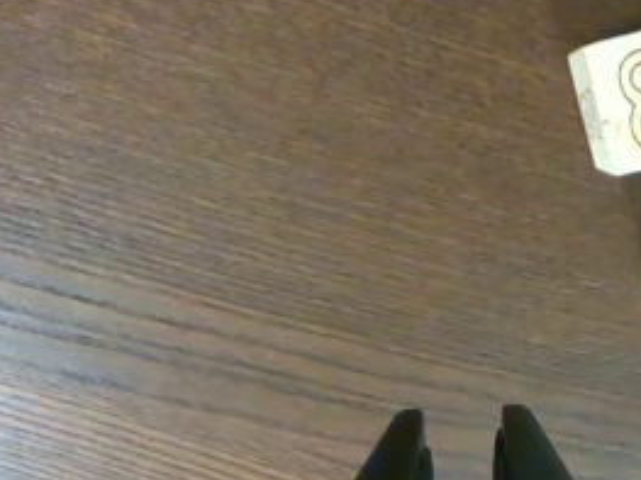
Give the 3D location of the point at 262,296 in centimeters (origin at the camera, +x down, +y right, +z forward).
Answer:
(1.5, -1.5, 22.0)

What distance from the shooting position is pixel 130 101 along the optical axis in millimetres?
218

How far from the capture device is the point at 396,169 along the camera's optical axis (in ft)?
0.683

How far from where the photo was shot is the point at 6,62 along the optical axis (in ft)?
0.731

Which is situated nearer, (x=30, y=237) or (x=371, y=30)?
(x=371, y=30)

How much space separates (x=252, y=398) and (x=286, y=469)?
21mm

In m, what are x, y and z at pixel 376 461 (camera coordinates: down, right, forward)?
(0.022, 0.006, 0.081)

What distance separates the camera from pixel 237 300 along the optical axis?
22.1cm

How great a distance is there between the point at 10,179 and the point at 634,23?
0.170 m

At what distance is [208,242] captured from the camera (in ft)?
0.722

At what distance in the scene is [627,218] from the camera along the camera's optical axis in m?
0.199

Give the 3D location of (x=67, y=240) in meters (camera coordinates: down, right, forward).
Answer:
(-0.001, -0.066, 0.227)

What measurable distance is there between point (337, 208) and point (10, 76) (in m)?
0.093

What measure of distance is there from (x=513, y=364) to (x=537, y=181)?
0.050m

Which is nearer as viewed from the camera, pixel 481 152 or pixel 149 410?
pixel 481 152

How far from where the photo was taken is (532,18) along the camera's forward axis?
0.196m

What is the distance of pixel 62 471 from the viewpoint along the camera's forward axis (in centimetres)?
23.7

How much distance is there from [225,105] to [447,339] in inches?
3.36

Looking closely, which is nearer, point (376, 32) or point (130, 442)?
point (376, 32)

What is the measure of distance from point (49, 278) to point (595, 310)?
0.146 meters

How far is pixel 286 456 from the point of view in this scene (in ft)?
0.738
